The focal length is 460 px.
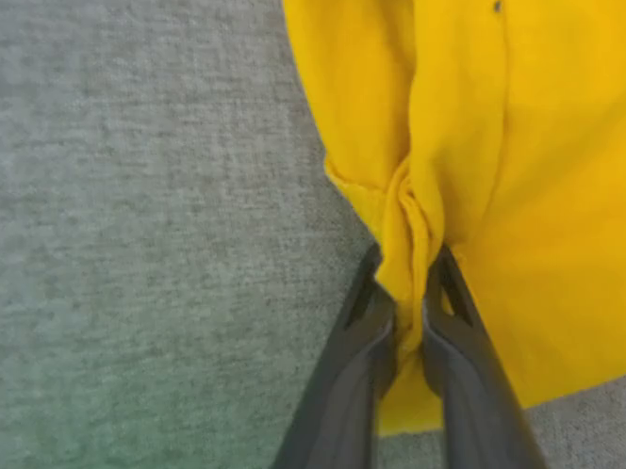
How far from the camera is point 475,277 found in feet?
0.313

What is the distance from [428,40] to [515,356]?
0.067 m

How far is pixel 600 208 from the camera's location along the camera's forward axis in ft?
0.304

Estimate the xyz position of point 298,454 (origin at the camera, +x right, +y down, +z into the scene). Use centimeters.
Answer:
(-0.1, 2.7, 6.1)

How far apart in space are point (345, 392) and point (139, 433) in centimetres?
4.6

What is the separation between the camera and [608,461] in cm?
10.8

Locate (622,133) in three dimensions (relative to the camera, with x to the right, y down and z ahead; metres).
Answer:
(0.068, -0.022, 0.090)

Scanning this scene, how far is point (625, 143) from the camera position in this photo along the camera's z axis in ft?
0.296

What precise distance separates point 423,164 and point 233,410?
58 mm

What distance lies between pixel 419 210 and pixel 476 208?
0.045 feet

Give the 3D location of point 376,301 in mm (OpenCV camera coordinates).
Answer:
(11, 12, 82)

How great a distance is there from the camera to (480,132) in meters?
0.079

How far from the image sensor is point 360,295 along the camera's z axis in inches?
3.30

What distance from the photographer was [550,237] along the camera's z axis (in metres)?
0.095

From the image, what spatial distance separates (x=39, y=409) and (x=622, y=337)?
0.111 metres

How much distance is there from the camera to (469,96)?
0.076 meters

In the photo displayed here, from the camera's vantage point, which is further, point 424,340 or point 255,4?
point 255,4

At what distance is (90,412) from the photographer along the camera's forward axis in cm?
9.3

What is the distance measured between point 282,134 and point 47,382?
0.058 metres
